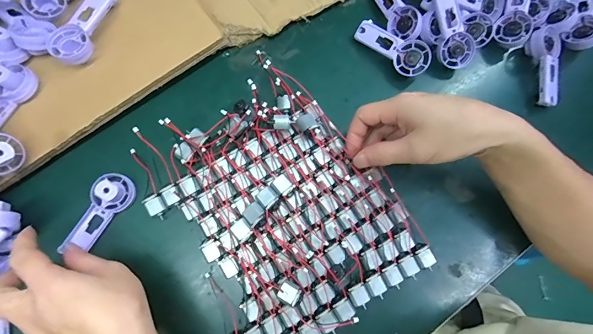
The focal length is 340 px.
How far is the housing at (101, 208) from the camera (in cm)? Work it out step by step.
Opposite edges: (127, 177), (58, 252)
True size ≈ 10.6 cm
Size in the image = √((127 − 58)² + (252 − 177)²) = 102 px
Distance = focal length × true size ÷ size in the image = 340 × 10.6 ÷ 102 = 35.3 cm
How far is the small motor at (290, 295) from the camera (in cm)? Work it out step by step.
Opposite edges: (279, 287), (299, 299)
True size ≈ 2.2 cm
Size in the image = √((299 − 279)² + (299 − 287)²) = 23 px
Distance = focal length × true size ÷ size in the image = 340 × 2.2 ÷ 23 = 32.5 cm
